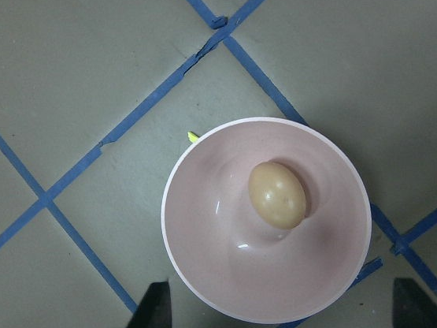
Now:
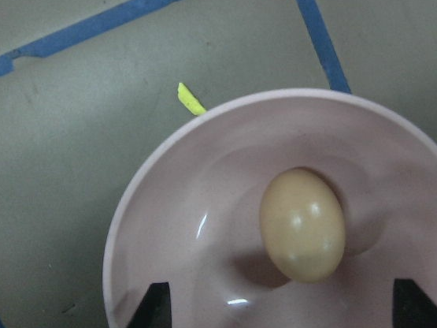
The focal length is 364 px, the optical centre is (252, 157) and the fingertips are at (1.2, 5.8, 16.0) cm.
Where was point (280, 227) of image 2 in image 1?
[259, 198]
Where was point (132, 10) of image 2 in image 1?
[152, 100]
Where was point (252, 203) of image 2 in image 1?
[246, 188]
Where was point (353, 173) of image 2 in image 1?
[298, 157]
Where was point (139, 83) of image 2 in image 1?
[167, 139]
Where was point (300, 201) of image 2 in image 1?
[269, 181]
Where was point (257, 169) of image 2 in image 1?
[243, 167]
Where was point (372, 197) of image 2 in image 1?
[318, 172]
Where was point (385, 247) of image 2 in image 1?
[333, 201]
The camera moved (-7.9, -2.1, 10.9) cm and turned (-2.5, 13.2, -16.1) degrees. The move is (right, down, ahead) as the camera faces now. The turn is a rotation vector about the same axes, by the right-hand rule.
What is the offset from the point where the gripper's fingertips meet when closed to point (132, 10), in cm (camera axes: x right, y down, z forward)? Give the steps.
In image 1: (152, 100)
Lens distortion: small
With the camera's turn undone = (152, 100) rotated by (2.5, -13.2, 16.1) degrees = (79, 37)
Disparity in x = 79 - 132 = -53 px
Pixels from centre = 79 - 252 = -173 px
Depth = (focal length * move right - pixels from centre * move ahead) / disparity = (364 * (-7.9) - (-173) * 10.9) / (-53) = (-2875.6 - (-1885.7)) / (-53) = -989.9 / (-53) = 18.7 cm
Right of the camera = (x - centre x) * depth / focal length = (132 - 252) * 18.7 / 364 = -6.2 cm
Down from the camera = (y - centre y) * depth / focal length = (10 - 157) * 18.7 / 364 = -7.6 cm
From the fingertips = (right, down, depth) - fingertips = (-6.2, -7.6, 18.7) - (1.2, 5.8, 16.0) = (-7.4, -13.4, 2.7) cm
Is that point where the fingertips would close? no
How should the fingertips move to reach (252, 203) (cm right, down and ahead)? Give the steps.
In image 1: (246, 188)
Lens distortion: small
With the camera's turn undone = (246, 188) rotated by (2.5, -13.2, 16.1) degrees = (155, 158)
Disparity in x = 155 - 252 = -97 px
Pixels from centre = 155 - 252 = -97 px
Depth = (focal length * move right - pixels from centre * move ahead) / disparity = (364 * (-7.9) - (-97) * 10.9) / (-97) = (-2875.6 - (-1057.3)) / (-97) = -1818.3 / (-97) = 18.7 cm
Right of the camera = (x - centre x) * depth / focal length = (252 - 252) * 18.7 / 364 = 0.0 cm
Down from the camera = (y - centre y) * depth / focal length = (203 - 157) * 18.7 / 364 = 2.4 cm
From the fingertips = (right, down, depth) - fingertips = (0.0, 2.4, 18.7) - (1.2, 5.8, 16.0) = (-1.2, -3.4, 2.7) cm
Is that point where the fingertips would close? no
